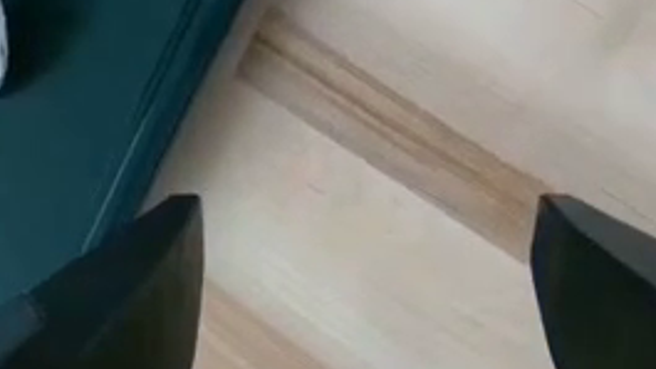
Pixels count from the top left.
### Compute the depth of pixel (x=506, y=283) in camera coordinates.
The camera is 8in from pixel (x=506, y=283).

### What depth would a depth sensor at the camera report for pixel (x=65, y=120)?
Roughly 10in from the viewpoint.

### Find the distance between pixel (x=644, y=3) and pixel (x=65, y=120).
Around 7in.

### Is pixel (x=58, y=48) in front of pixel (x=644, y=3), as seen from the camera? Yes or no?
no

### does the camera sit more than 4in from pixel (x=28, y=142)
Yes or no?
yes

